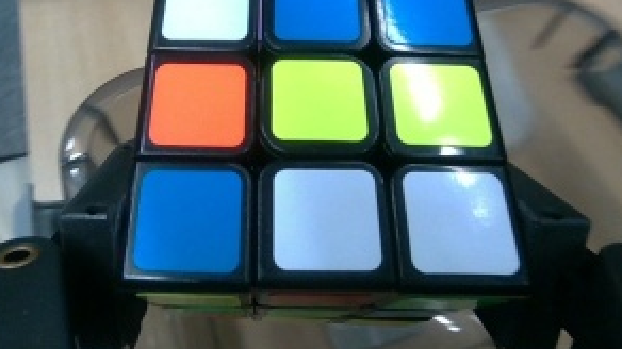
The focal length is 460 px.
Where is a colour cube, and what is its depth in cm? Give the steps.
Pixel: (320, 198)
Edge pixels: (136, 144), (503, 148)
Size in the image = √((503 − 136)² + (148 − 144)²) = 367 px
True size ≈ 6.1 cm
Depth = focal length × true size ÷ size in the image = 460 × 6.1 ÷ 367 = 7.6 cm
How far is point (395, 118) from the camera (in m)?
0.078
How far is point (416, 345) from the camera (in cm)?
25.2
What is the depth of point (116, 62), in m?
0.353
